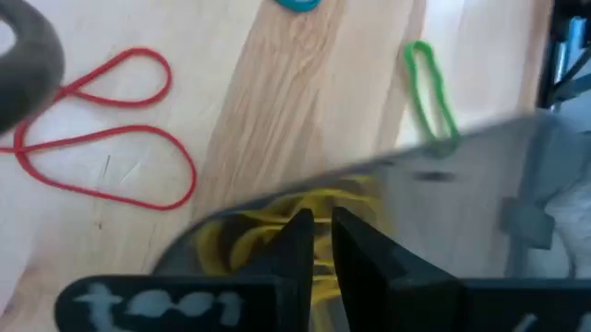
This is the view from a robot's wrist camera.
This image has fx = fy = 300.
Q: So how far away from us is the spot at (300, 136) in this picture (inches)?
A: It's roughly 6.3 in from the lens.
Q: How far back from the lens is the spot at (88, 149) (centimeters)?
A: Roughly 12.4 cm.
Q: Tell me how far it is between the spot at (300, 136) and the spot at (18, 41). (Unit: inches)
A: Looks like 4.9 in.
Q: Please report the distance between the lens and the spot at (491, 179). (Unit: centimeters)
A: About 21.8 cm from the camera.
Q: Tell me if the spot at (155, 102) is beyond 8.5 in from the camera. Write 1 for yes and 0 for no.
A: 0
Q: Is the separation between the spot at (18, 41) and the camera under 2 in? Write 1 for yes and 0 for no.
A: 0
